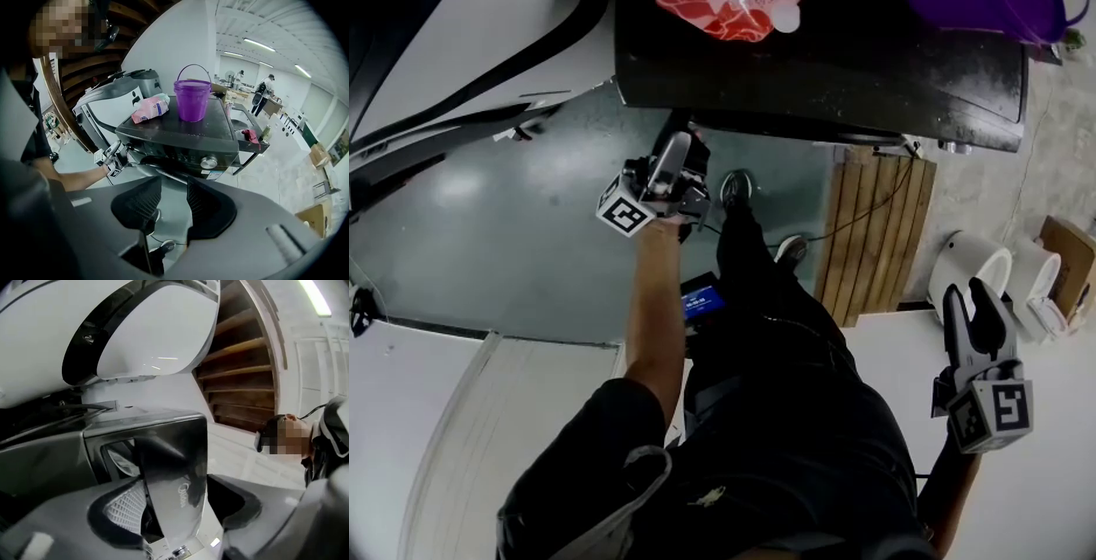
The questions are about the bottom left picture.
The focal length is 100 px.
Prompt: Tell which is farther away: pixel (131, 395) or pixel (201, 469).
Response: pixel (131, 395)

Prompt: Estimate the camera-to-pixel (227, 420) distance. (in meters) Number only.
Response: 1.91

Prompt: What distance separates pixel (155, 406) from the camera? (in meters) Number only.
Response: 1.50

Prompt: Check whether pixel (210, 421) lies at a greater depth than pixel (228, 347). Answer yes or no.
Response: yes

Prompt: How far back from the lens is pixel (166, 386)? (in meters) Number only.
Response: 1.50

